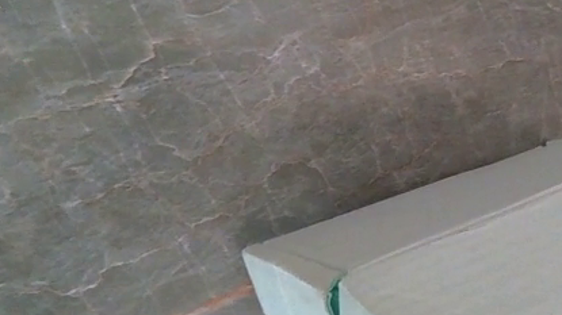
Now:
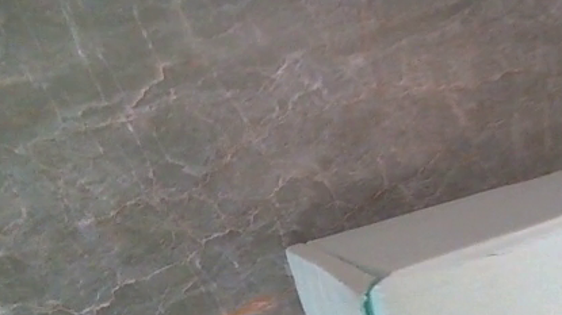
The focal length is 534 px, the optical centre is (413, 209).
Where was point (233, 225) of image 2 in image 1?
[223, 209]
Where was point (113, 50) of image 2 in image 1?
[99, 25]
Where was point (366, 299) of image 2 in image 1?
moved
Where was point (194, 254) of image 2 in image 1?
[183, 238]
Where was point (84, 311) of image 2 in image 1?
[71, 292]
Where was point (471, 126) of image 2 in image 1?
[469, 115]
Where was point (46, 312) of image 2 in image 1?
[32, 293]
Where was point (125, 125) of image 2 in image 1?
[112, 105]
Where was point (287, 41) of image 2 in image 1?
[286, 20]
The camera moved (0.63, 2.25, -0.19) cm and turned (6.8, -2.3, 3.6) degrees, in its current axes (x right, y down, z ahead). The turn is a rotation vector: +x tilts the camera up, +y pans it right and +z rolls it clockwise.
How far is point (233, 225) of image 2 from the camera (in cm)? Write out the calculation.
Match in image 1: (223, 209)
Lens distortion: small
Corrected for the turn = (223, 209) rotated by (-6.8, 2.3, -3.6) degrees = (248, 283)
Disparity in y = 283 - 225 = 58 px
Pixels from centre = 283 - 209 = 74 px
Depth = (focal length * move down - pixels from centre * move ahead) / disparity = (534 * 2.25 - 74 * (-0.19)) / 58 = (1201.5 - (-14.06)) / 58 = 1215.56 / 58 = 21.0 cm
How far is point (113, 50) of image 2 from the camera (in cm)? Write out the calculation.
Match in image 1: (99, 25)
Lens distortion: small
Corrected for the turn = (99, 25) rotated by (-6.8, 2.3, -3.6) degrees = (128, 115)
Disparity in y = 115 - 50 = 65 px
Pixels from centre = 115 - 209 = -94 px
Depth = (focal length * move down - pixels from centre * move ahead) / disparity = (534 * 2.25 - (-94) * (-0.19)) / 65 = (1201.5 - 17.86) / 65 = 1183.64 / 65 = 18.2 cm
